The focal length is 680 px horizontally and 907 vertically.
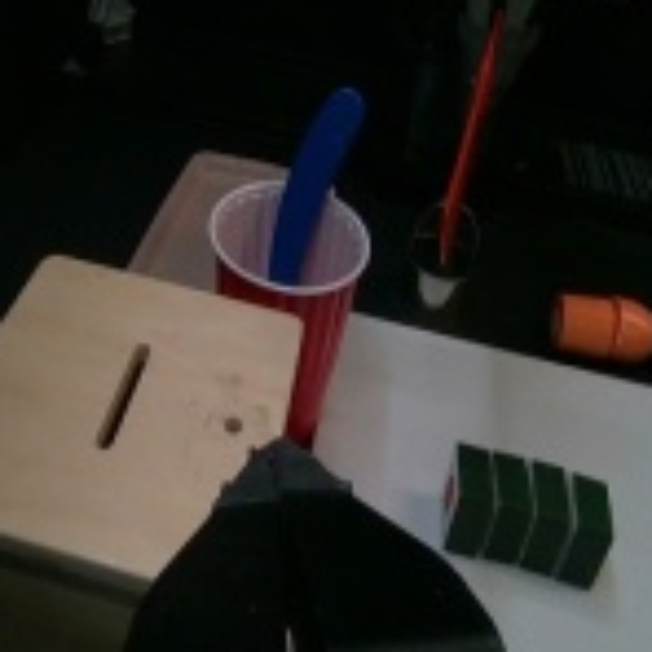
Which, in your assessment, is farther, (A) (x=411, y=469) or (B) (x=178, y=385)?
(A) (x=411, y=469)

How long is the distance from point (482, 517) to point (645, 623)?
0.351ft

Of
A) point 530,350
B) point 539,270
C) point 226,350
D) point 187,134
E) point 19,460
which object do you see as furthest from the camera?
point 187,134

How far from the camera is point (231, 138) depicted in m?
0.763

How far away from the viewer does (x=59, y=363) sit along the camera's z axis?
313 millimetres

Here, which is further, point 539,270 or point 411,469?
point 539,270

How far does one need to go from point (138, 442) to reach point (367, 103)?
0.638 meters

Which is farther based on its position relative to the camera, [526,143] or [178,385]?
[526,143]

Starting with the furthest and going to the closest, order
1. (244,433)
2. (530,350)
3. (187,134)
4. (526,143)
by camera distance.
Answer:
(526,143)
(187,134)
(530,350)
(244,433)

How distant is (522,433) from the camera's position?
503mm

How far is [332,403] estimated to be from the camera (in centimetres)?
49.0

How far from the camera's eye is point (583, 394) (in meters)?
0.546

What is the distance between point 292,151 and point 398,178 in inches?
4.74

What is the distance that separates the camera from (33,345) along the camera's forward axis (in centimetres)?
31.7

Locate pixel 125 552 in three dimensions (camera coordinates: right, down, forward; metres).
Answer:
(-0.077, 0.065, 0.251)

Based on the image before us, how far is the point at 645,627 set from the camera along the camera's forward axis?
0.406 m

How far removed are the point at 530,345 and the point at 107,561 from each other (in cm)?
42.2

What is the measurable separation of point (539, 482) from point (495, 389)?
0.122m

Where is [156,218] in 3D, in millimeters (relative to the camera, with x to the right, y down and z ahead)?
(-152, -72, 601)

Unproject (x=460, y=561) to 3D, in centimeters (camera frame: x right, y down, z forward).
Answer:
(8.1, 10.8, 41.7)

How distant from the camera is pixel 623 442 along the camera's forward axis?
0.514 metres

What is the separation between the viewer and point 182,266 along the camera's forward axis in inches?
22.87

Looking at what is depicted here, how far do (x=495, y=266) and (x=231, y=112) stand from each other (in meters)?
0.324
